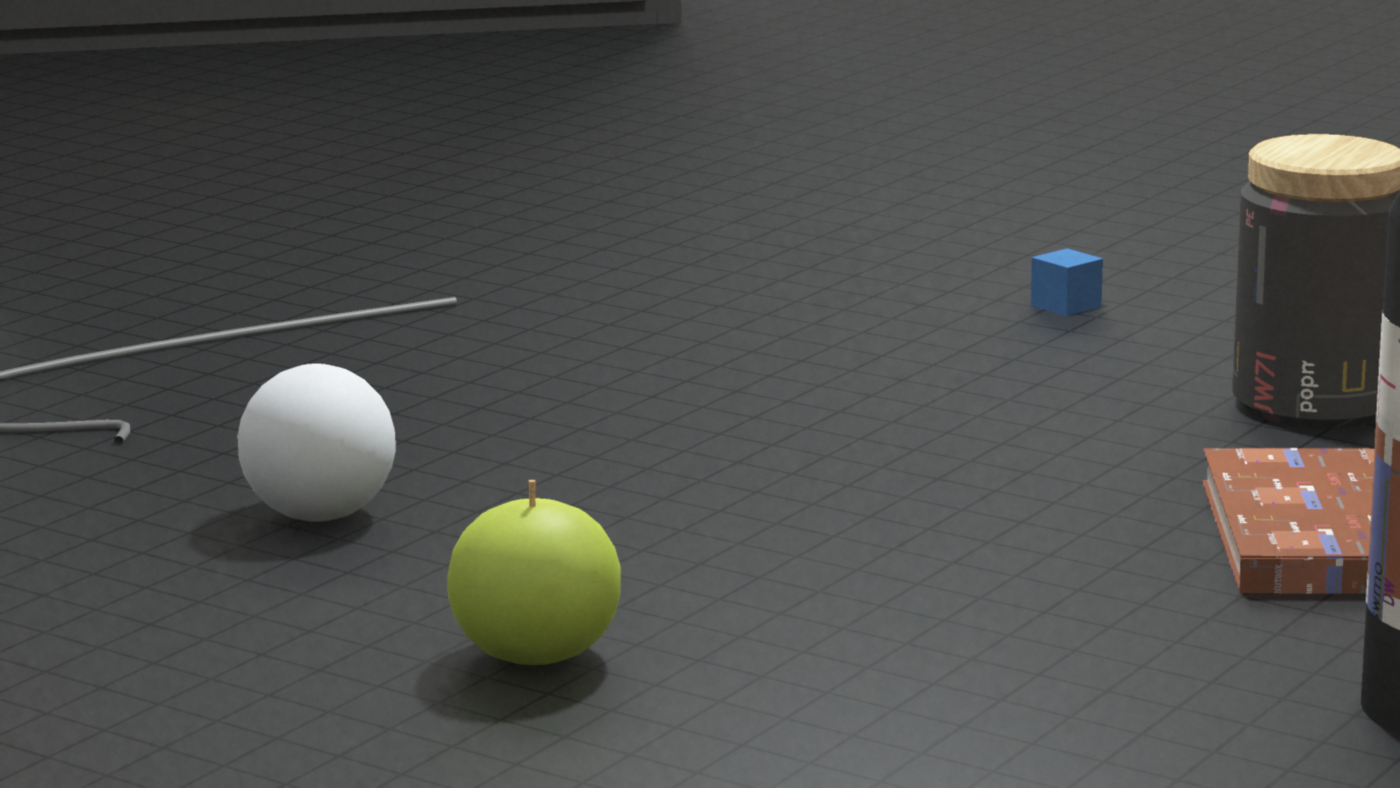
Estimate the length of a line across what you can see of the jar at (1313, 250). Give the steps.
Physical size ≈ 13.5 cm
Opposite edges: (1296, 425), (1325, 135)
Size in the image = √((1325 − 1296)² + (425 − 135)²) = 291 px
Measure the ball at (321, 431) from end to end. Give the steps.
Physical size ≈ 6.6 cm
Opposite edges: (281, 512), (351, 372)
Size in the image = √((351 − 281)² + (512 − 372)²) = 157 px
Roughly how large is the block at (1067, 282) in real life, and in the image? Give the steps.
Physical size ≈ 3.6 cm
Opposite edges: (1031, 282), (1101, 282)
Size in the image = 1101 − 1031 = 70 px
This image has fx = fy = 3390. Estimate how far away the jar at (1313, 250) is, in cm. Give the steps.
Distance = focal length × physical size ÷ size in the image = 3390 × 13.5 ÷ 291 = 157.3 cm
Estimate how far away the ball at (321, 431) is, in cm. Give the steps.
Distance = focal length × physical size ÷ size in the image = 3390 × 6.6 ÷ 157 = 142.5 cm
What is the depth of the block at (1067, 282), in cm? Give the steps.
Distance = focal length × physical size ÷ size in the image = 3390 × 3.6 ÷ 70 = 174.3 cm
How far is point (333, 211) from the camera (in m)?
1.938
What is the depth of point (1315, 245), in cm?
152.1
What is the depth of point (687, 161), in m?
2.045
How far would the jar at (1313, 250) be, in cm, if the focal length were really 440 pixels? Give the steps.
Distance = focal length × physical size ÷ size in the image = 440 × 13.5 ÷ 291 = 20.4 cm
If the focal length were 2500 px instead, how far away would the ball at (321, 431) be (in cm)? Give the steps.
Distance = focal length × physical size ÷ size in the image = 2500 × 6.6 ÷ 157 = 105.1 cm
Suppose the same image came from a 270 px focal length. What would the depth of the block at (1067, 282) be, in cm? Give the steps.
Distance = focal length × physical size ÷ size in the image = 270 × 3.6 ÷ 70 = 13.9 cm
